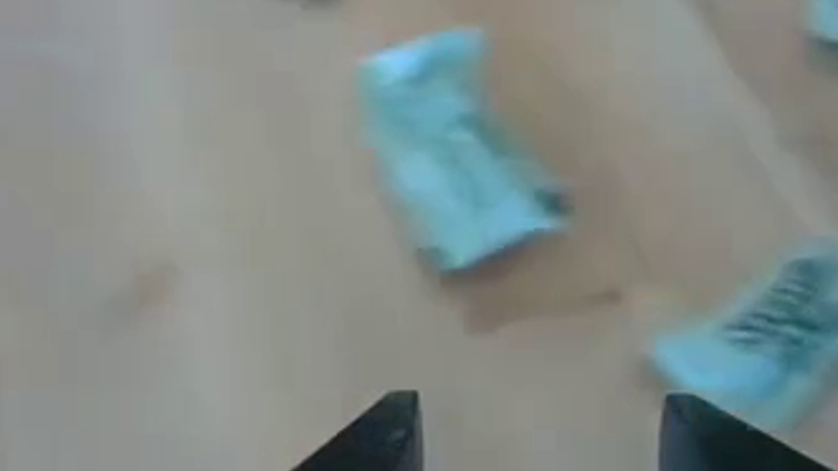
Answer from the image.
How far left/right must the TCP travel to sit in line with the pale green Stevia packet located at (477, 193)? Just about 0.9 cm to the left.
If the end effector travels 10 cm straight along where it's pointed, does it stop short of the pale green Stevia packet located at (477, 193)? no
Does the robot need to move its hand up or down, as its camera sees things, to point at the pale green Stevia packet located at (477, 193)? Move the hand up.
